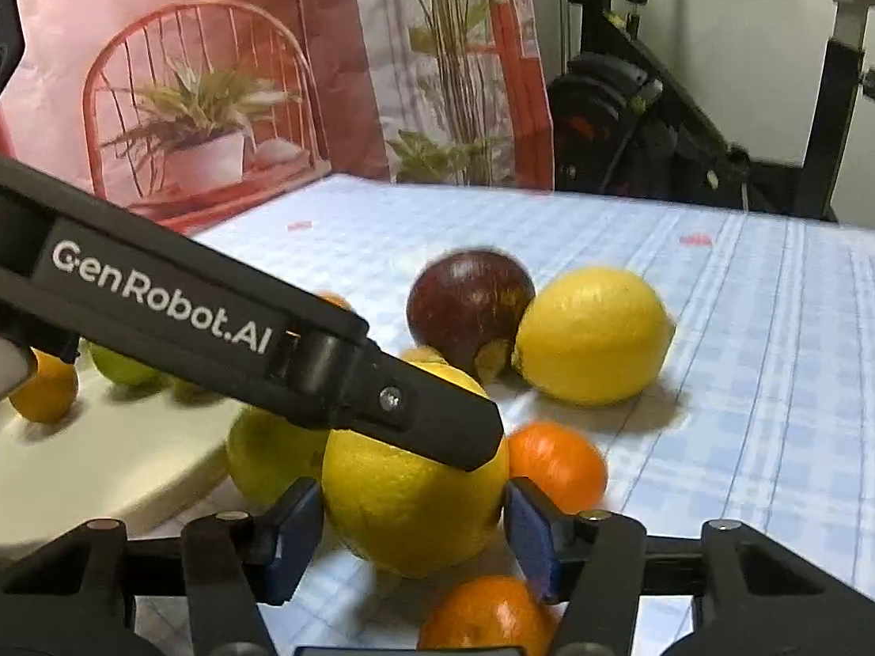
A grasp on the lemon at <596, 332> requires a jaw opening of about 6 cm.
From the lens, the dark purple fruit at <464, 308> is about 25 cm away.
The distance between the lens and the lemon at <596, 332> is 21 cm.
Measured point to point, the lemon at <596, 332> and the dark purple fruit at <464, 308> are 6 cm apart.
